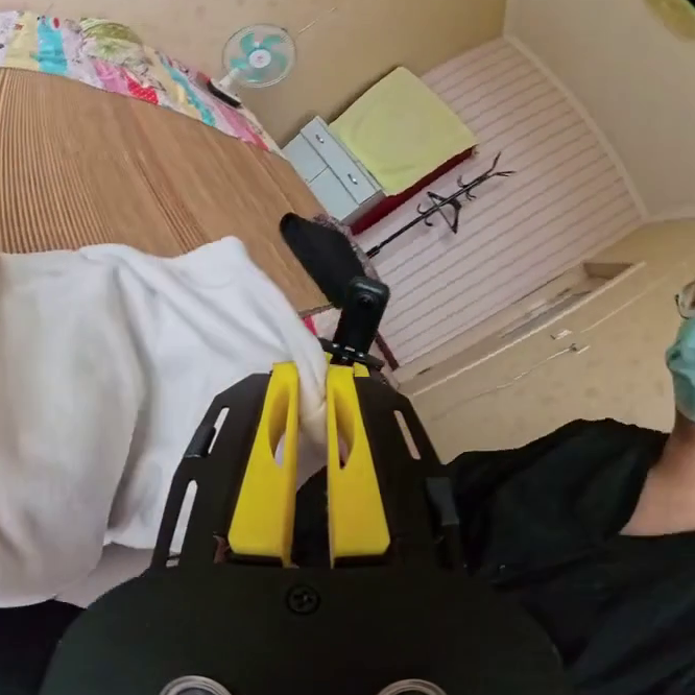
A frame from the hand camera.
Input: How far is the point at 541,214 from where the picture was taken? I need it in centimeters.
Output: 220.5
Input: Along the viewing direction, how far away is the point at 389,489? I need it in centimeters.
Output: 7.2
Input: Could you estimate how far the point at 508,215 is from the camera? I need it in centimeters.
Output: 228.8
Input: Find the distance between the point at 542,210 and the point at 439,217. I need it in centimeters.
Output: 96.3
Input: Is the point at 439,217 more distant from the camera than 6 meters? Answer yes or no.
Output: no
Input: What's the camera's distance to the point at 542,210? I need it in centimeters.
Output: 219.1
